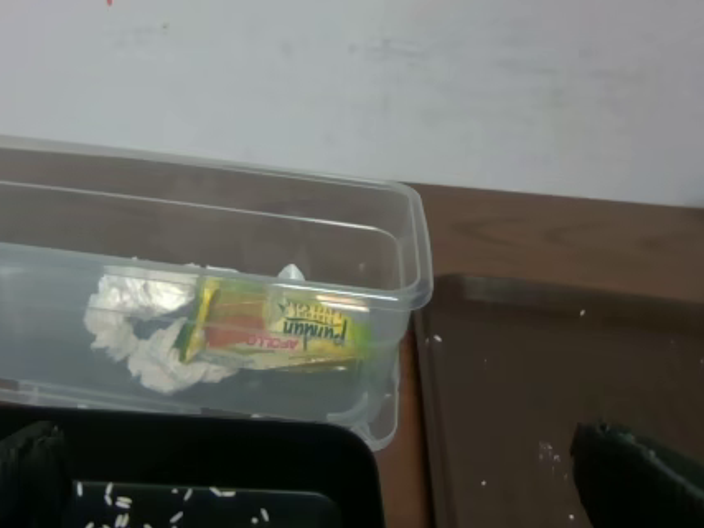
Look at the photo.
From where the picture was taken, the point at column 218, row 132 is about 59 cm away.
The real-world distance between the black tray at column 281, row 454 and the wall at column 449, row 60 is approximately 45 cm.
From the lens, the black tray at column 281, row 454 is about 26 cm away.
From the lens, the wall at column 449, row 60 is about 56 cm away.
